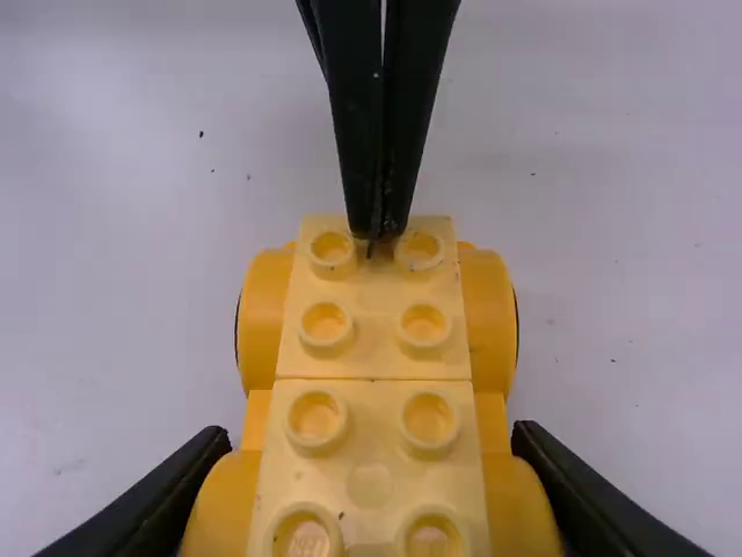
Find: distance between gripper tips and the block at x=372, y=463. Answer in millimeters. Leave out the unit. 30
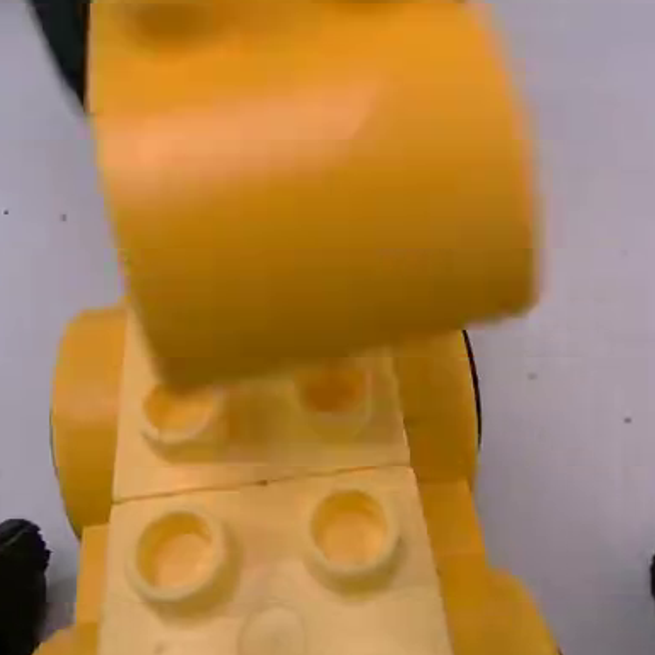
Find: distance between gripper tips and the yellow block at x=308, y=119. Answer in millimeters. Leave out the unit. 66
